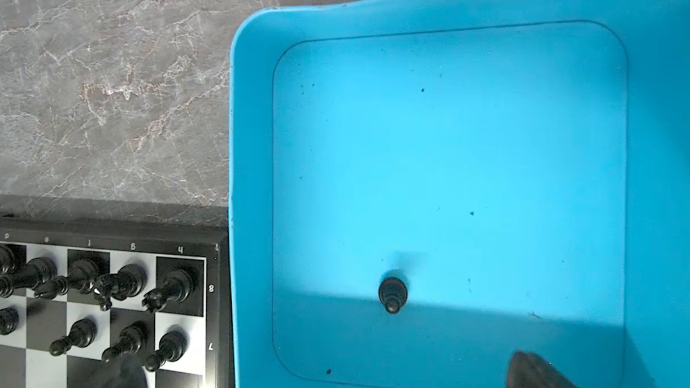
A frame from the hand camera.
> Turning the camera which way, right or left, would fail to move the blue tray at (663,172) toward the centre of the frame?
left
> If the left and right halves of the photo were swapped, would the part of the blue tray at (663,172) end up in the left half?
yes
